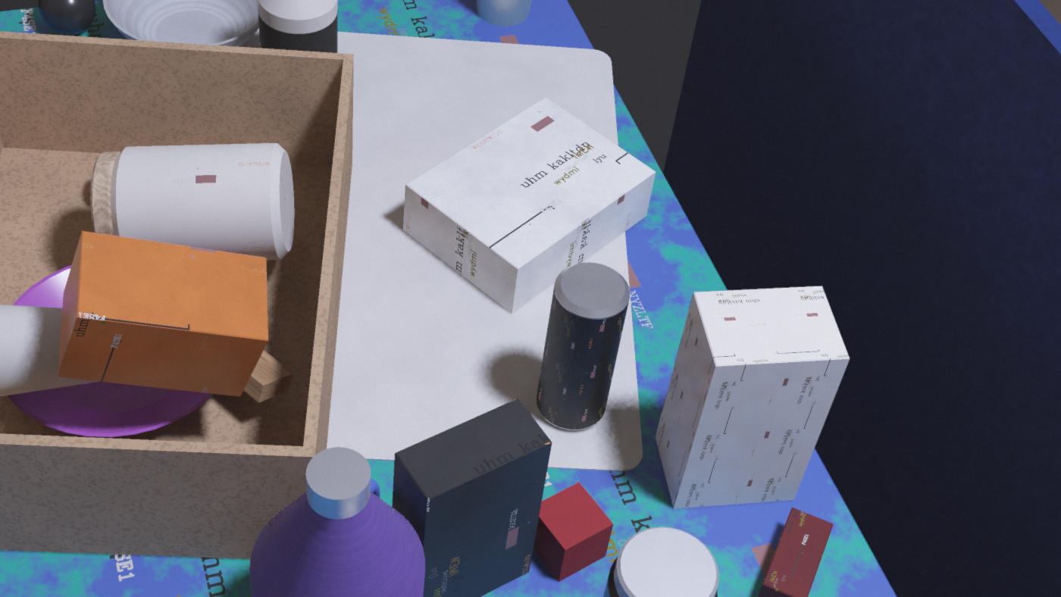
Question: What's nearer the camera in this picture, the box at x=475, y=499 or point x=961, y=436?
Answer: the box at x=475, y=499

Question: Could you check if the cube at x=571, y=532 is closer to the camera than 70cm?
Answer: no

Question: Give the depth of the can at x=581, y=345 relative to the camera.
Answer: around 103.9cm

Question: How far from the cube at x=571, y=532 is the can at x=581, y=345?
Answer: around 13.0cm

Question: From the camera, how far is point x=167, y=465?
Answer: around 93.4cm

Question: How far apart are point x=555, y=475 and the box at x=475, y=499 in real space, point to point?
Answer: around 18.1cm

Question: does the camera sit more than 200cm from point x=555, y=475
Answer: no

